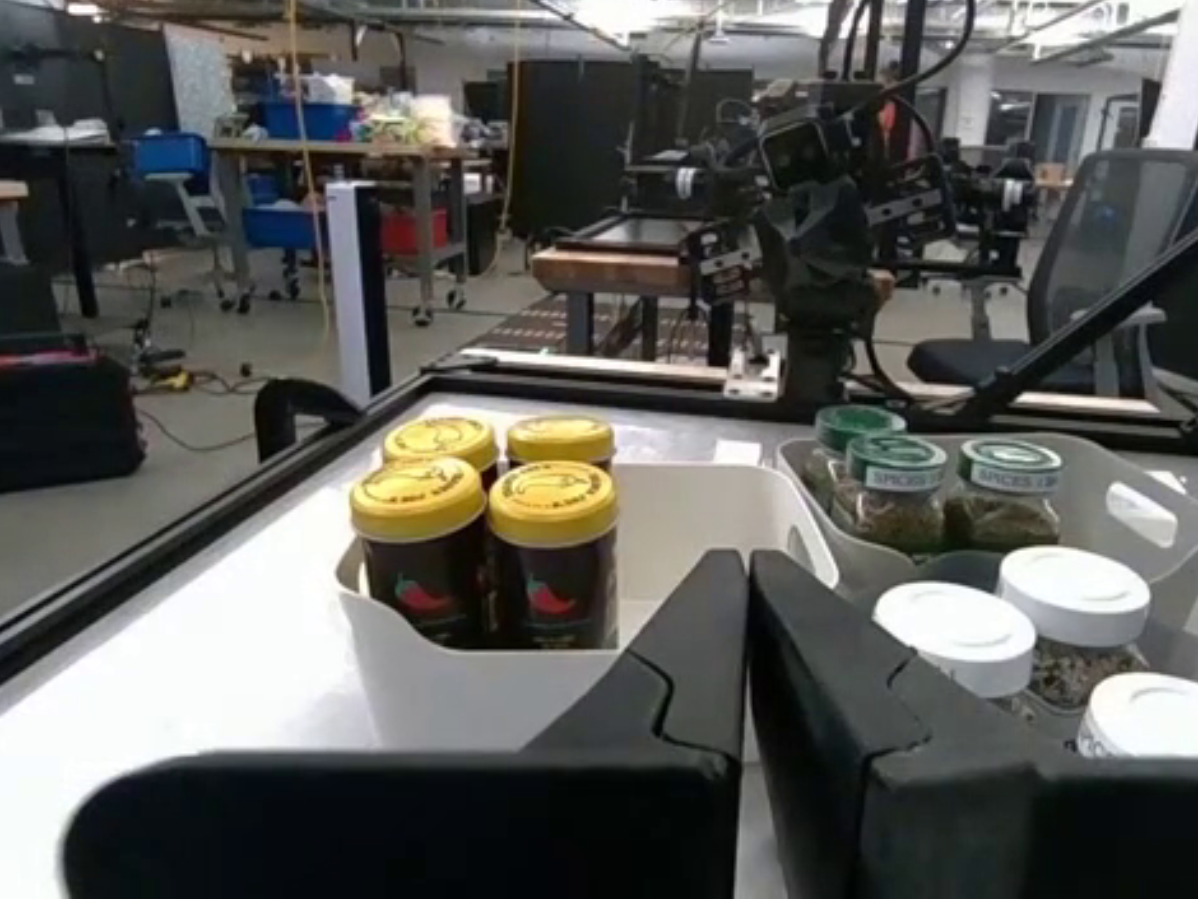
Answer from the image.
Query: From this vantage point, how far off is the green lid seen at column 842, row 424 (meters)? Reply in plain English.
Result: The camera is separated from the green lid seen at column 842, row 424 by 0.413 meters.
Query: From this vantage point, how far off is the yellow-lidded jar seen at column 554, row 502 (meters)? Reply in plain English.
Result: The camera is separated from the yellow-lidded jar seen at column 554, row 502 by 0.302 meters.
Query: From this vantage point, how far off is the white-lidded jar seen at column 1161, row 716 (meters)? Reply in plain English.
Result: The camera is separated from the white-lidded jar seen at column 1161, row 716 by 0.202 meters.
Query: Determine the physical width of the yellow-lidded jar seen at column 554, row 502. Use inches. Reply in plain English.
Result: The yellow-lidded jar seen at column 554, row 502 measures 1.8 inches across.
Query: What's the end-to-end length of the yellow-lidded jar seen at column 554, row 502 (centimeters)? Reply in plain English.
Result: The physical length of the yellow-lidded jar seen at column 554, row 502 comes to roughly 7.1 centimeters.
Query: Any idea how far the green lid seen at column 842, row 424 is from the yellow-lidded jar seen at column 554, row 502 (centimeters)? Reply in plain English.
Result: The Euclidean distance from the green lid seen at column 842, row 424 to the yellow-lidded jar seen at column 554, row 502 measures 17.2 centimeters.
